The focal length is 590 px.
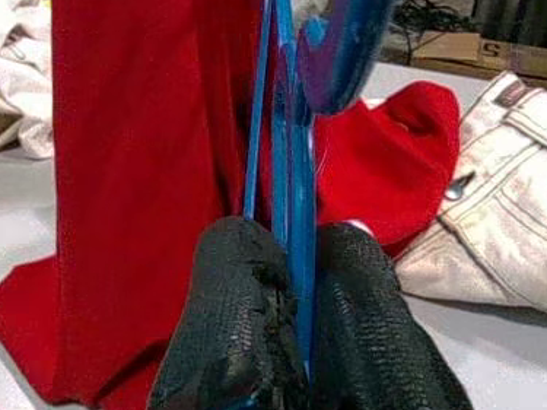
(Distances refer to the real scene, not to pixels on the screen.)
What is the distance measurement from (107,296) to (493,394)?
208 mm

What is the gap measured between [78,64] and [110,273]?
9.1cm

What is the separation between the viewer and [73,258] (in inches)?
10.10

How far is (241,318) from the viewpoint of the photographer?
6.6cm

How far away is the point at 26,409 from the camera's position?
0.282 meters

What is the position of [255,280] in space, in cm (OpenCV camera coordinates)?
(-0.2, 0.9, 7.3)

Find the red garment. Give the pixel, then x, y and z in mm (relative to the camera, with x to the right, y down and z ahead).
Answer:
(136,66), at (-56, -56, 235)

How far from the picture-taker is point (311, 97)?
65mm

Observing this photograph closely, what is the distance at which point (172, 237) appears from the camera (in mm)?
256

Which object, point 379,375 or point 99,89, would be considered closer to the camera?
point 379,375

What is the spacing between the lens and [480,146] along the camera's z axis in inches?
15.38

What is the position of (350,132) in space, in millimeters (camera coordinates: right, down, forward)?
(49, -47, 380)

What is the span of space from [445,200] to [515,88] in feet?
0.378

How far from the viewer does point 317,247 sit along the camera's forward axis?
0.263 ft

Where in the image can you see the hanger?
[274,111]

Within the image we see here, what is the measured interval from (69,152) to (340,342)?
0.663 ft

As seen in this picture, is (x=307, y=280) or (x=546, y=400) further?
(x=546, y=400)

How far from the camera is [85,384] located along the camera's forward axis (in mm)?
271

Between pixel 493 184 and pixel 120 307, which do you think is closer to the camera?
pixel 120 307
